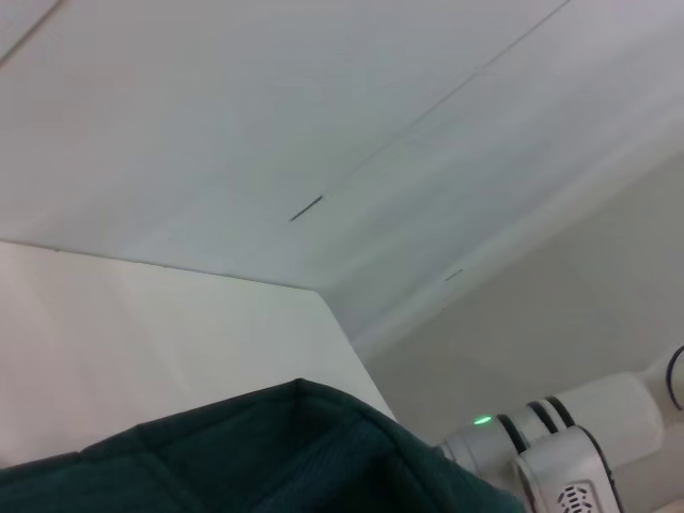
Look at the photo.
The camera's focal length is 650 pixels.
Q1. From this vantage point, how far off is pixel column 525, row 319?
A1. 59.9 inches

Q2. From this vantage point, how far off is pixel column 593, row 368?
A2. 57.6 inches

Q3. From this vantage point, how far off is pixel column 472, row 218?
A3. 40.9 inches

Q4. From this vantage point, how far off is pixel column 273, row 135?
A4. 20.5 inches

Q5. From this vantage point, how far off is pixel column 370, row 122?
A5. 23.0 inches

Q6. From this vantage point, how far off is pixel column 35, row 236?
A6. 18.7 inches

